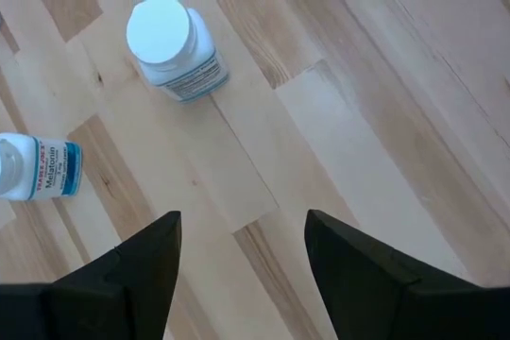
- Need to align with the white bottle located at (169, 39): what's my horizontal and vertical correction?
(1) right by 1.5 inches, then up by 2.6 inches
(2) left by 1.5 inches, then up by 2.6 inches
(3) left by 1.5 inches, then down by 2.6 inches
(4) right by 1.5 inches, then down by 2.6 inches
- (2)
- How far does the hand need to go straight ahead to be even with the white bottle located at (169, 39)?
(1) 2.3 inches
(2) 1.4 inches
(3) 3.6 inches
- (3)
